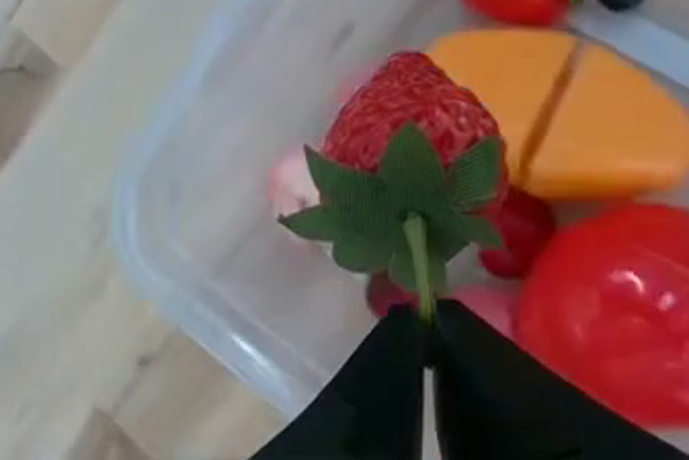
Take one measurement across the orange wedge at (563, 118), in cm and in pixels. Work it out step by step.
Physical size ≈ 4.7 cm
Endpoints: (563, 31), (563, 200)
Size in pixels = 200 - 31 = 169 px
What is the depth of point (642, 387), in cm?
14.2
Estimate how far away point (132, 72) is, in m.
0.247
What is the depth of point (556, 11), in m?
0.185
